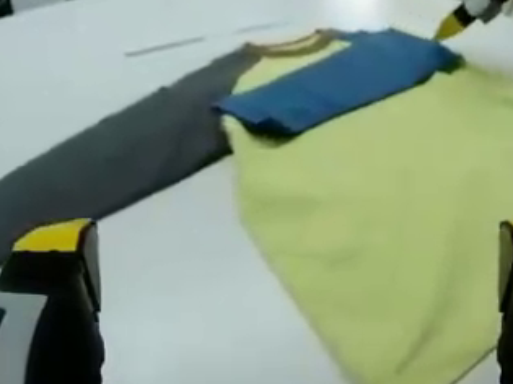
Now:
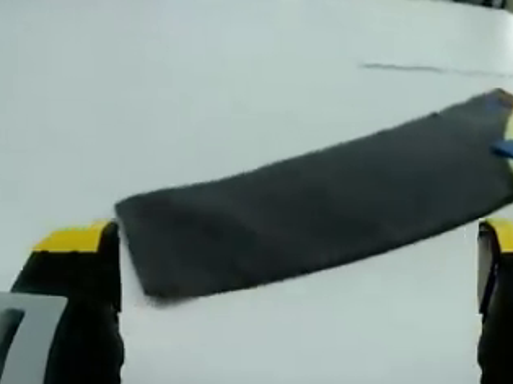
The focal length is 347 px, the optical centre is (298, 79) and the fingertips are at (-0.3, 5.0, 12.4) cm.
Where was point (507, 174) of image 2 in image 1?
[216, 131]
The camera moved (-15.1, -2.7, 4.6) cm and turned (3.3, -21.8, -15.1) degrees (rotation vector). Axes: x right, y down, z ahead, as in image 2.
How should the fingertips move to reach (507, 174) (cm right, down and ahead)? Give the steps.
Match in image 1: (216, 131)
Lens distortion: too large to triangulate
Depth by eye ≈ 26.1 cm
Right of the camera ≈ 18.7 cm
Down from the camera ≈ 8.5 cm
From the fingertips = (right, down, depth) - fingertips = (18.7, 8.5, 26.1) - (-0.3, 5.0, 12.4) = (19.0, 3.5, 13.7) cm
Between the fingers? no
